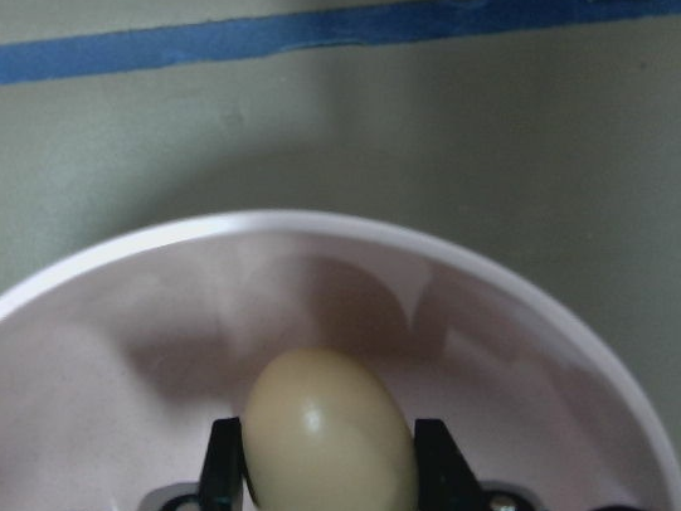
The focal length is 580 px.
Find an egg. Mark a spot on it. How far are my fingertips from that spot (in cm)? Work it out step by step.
Where the fingertips would meet: pixel (326, 455), depth ≈ 16.0 cm
Egg: pixel (326, 439), depth ≈ 13.1 cm
Ahead = object depth - fingertip depth = 13.1 - 16.0 = -2.9 cm
Right of the fingertips ≈ -0.2 cm
Down from the fingertips ≈ -1.4 cm
Straight-line distance = sqrt(ahead^2 + right^2 + down^2) = sqrt((-2.9)^2 + (-0.2)^2 + (-1.4)^2) = 3.2 cm
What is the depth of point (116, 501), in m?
0.168
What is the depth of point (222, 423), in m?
0.153
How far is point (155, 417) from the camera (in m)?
0.167
